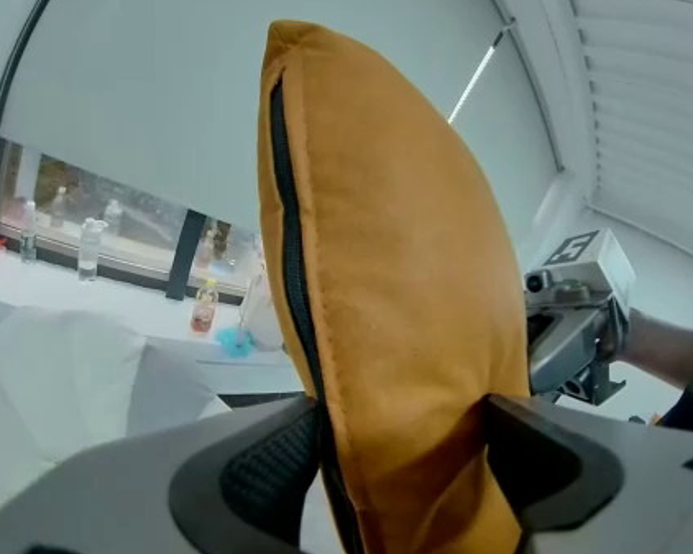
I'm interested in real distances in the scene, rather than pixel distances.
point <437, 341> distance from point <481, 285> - 3.1 centimeters
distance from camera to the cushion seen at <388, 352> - 7.1 centimeters
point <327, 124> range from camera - 7.2 centimeters
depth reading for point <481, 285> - 8.6 centimeters
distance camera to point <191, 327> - 93.6 centimeters
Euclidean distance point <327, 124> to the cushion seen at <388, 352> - 7.3 centimeters
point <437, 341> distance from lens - 7.7 centimeters
